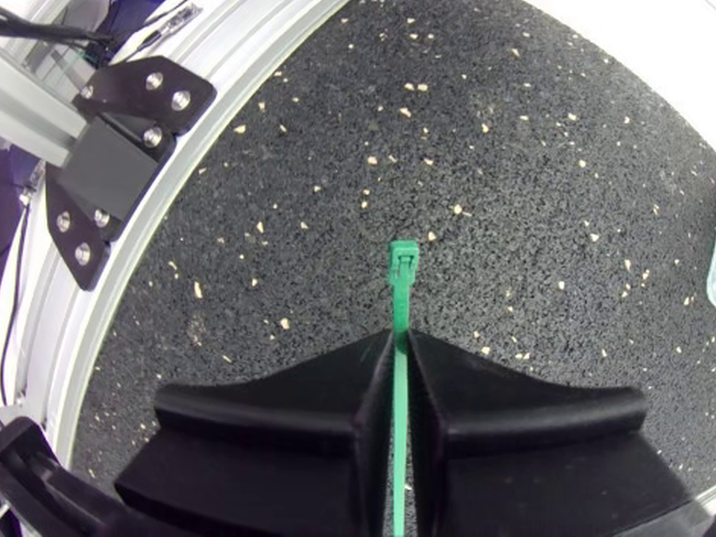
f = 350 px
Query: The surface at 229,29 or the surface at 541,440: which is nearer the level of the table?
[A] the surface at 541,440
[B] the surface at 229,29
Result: [B] the surface at 229,29
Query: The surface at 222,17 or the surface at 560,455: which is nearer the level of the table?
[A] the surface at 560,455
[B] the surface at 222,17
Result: [B] the surface at 222,17
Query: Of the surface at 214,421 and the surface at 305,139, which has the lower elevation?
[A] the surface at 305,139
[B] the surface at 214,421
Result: [A] the surface at 305,139
